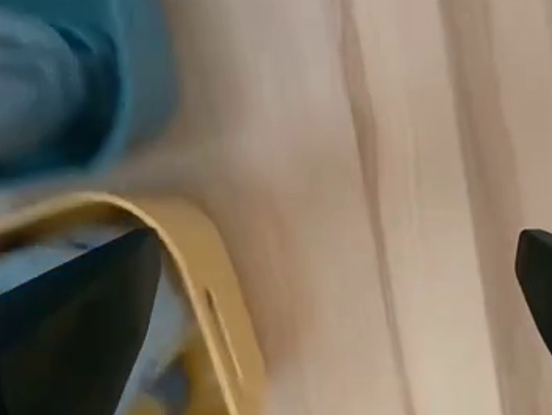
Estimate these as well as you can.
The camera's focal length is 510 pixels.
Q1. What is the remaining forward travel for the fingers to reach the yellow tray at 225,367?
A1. 51 mm.

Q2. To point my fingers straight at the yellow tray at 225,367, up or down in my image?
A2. Down.

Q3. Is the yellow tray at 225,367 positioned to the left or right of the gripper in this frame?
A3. Left.

